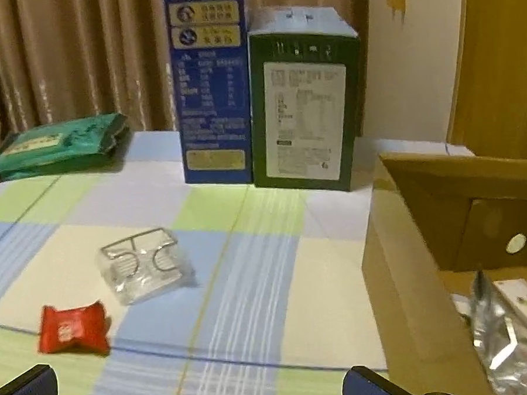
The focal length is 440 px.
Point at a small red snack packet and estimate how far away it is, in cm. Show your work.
Position in the image: (74, 328)
Opposite edges: (74, 352), (75, 307)
Span in the image = sqrt((75 - 74)^2 + (352 - 307)^2) = 45 px
Physical span: about 3.8 cm
Distance = focal length * physical span / span in the image = 440 * 3.8 / 45 = 37.2 cm
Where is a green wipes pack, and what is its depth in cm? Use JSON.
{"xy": [55, 147], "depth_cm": 58.2}
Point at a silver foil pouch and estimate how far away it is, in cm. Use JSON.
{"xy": [500, 340], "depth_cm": 24.0}
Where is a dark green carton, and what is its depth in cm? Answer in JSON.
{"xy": [304, 106], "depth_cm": 44.8}
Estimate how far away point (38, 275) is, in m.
0.436
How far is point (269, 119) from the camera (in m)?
0.467
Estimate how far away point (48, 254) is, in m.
0.461
